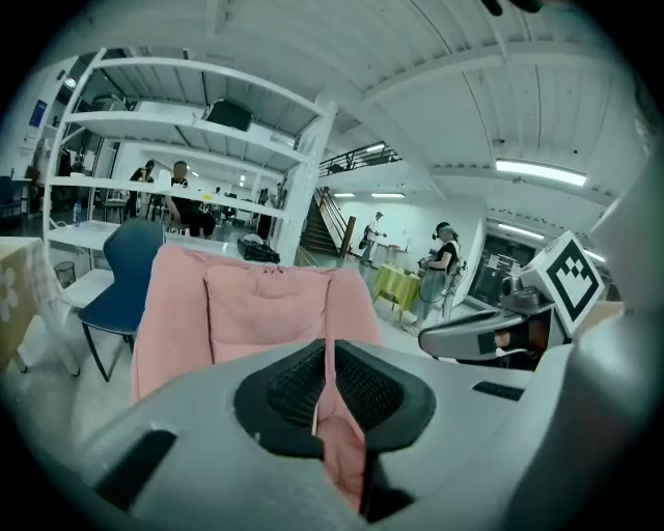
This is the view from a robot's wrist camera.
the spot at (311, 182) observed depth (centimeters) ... 146
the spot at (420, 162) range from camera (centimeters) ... 239
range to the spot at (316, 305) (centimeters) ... 49
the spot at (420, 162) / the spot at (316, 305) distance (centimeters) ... 324
